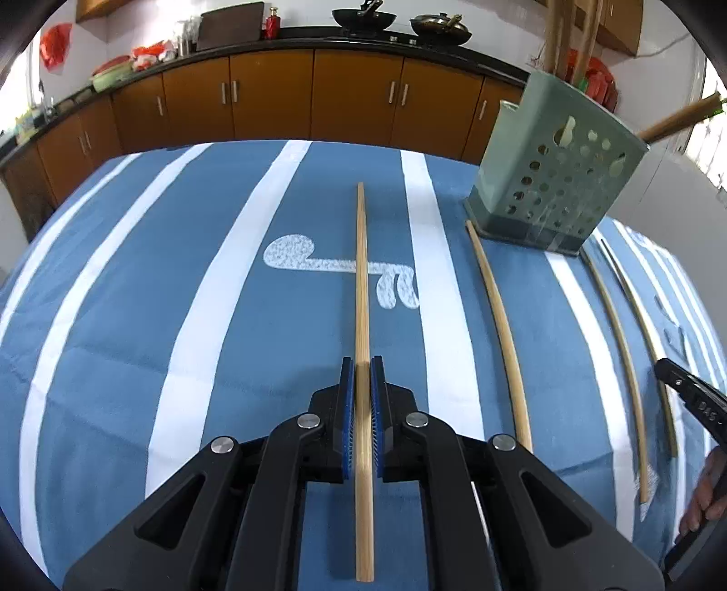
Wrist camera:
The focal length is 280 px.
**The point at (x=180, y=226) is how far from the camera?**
178mm.

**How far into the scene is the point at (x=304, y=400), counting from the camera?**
117mm.

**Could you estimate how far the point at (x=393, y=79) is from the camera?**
929mm.

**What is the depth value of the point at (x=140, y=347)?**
117mm.

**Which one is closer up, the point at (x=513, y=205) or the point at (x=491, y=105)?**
The point at (x=513, y=205).

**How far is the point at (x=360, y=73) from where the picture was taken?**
903mm.

